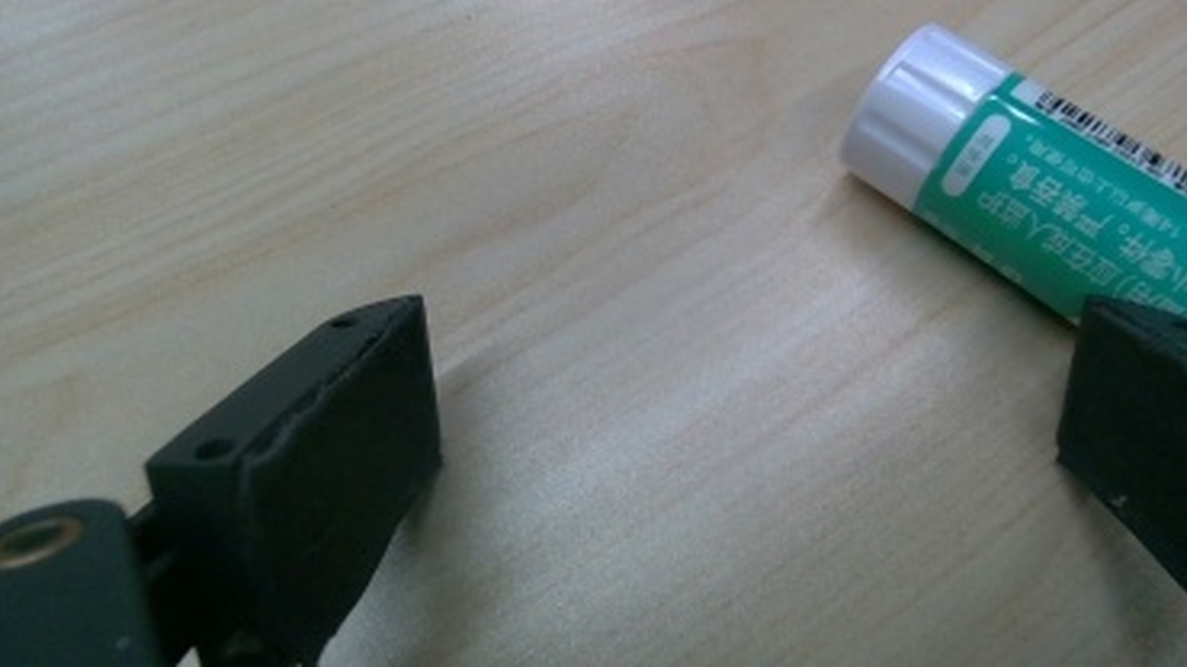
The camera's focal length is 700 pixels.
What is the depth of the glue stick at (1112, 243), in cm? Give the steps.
Actual size ≈ 2.6 cm
Edge pixels: (1069, 320), (1161, 158)
Apparent size = √((1161 - 1069)² + (320 - 158)²) = 186 px
Depth = focal length · actual size / apparent size = 700 · 2.6 / 186 = 9.8 cm
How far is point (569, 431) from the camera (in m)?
0.105
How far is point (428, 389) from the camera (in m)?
0.086
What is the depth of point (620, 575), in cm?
9.6
